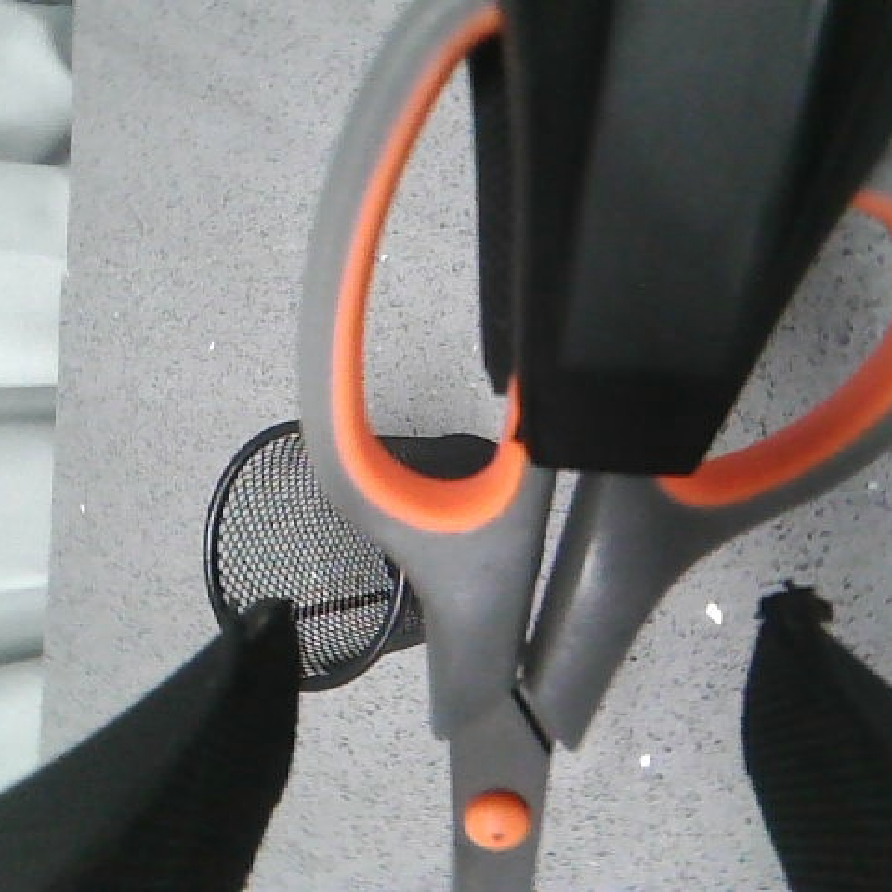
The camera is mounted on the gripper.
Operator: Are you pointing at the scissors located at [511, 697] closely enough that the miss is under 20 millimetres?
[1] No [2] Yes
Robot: [2]
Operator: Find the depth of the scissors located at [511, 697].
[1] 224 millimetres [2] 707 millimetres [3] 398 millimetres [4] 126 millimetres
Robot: [4]
